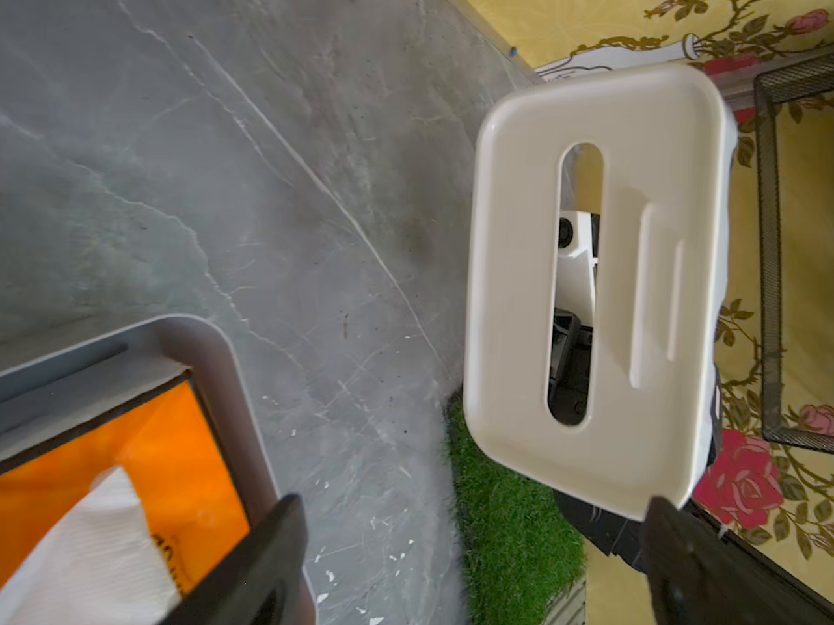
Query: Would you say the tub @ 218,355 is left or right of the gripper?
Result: That's left.
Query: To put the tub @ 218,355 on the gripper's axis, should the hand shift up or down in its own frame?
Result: You'd move down.
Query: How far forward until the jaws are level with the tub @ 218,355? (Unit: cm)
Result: About 10.1 cm.
